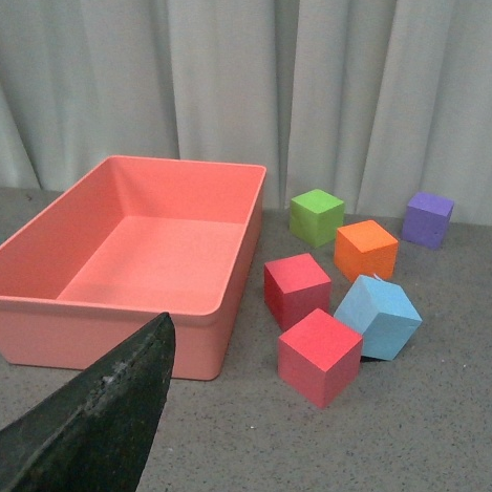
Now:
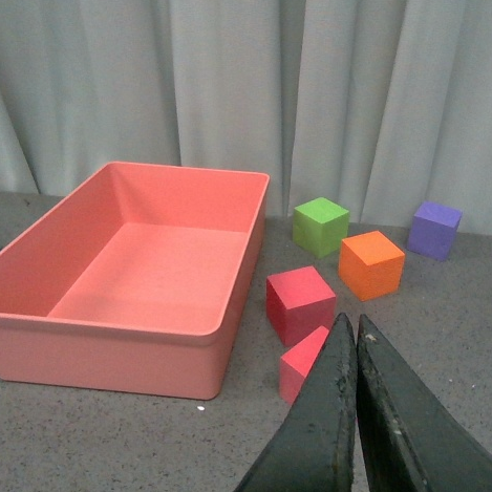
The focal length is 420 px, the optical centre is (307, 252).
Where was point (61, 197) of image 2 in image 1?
[62, 192]
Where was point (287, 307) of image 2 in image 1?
[284, 292]
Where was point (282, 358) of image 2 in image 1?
[280, 338]
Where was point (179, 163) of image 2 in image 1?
[178, 156]
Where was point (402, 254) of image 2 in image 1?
[396, 242]
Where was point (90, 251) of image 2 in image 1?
[93, 242]
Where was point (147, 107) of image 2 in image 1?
[146, 102]
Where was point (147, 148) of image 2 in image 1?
[146, 143]
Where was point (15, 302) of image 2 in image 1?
[21, 289]
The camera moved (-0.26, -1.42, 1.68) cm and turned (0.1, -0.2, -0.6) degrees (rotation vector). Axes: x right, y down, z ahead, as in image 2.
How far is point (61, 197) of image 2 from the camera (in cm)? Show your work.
Same point in image 1: (62, 192)
Lens distortion: small
Without the rotation = (62, 192) rotated by (-0.1, 0.2, 0.6) degrees = (65, 190)
Parallax in y = 190 - 197 = -7 px, too small to triangulate
Depth ~ 74.2 cm
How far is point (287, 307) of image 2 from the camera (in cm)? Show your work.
Same point in image 1: (284, 292)
Lens distortion: small
Without the rotation = (284, 292) rotated by (-0.1, 0.2, 0.6) degrees = (285, 292)
Parallax in y = 292 - 307 = -15 px
Pixels from centre = 292 - 252 = 40 px
Depth = (focal length * move down - pixels from centre * move ahead) / parallax = (420 * (-1.42) - 40 * 1.68) / (-15) = (-596.4 - 67.2) / (-15) = -663.6 / (-15) = 44.2 cm
